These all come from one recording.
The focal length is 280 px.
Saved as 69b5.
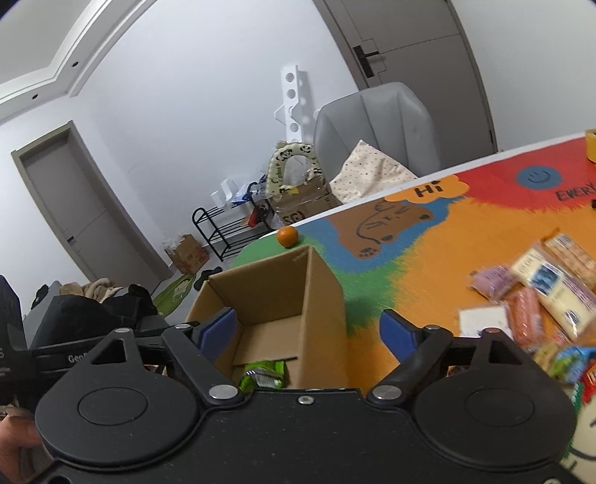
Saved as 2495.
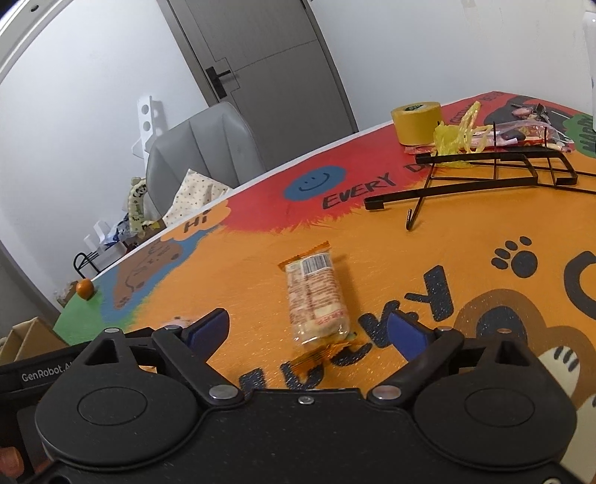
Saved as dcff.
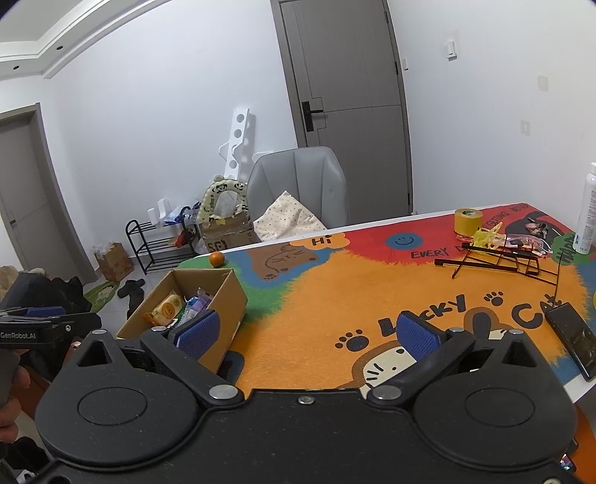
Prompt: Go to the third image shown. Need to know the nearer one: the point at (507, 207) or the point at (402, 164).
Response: Closer: the point at (507, 207)

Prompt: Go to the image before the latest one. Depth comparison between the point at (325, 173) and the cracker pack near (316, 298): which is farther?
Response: It would be the point at (325, 173).

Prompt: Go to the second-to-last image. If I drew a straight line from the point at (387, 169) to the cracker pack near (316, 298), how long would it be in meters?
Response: Approximately 0.23 metres.

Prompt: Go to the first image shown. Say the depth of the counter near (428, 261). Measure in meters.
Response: Roughly 0.35 metres.

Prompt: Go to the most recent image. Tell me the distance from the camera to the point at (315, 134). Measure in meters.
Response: I'd say 2.01 metres.

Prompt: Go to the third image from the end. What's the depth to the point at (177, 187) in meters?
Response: It's roughly 2.30 metres from the lens.

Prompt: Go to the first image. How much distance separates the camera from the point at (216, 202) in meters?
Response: About 2.02 metres from the camera.

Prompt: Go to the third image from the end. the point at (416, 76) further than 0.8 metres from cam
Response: yep

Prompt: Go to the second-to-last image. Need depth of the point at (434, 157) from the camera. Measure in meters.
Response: 0.30 metres.

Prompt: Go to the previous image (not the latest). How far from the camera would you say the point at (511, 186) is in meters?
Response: About 0.23 metres.

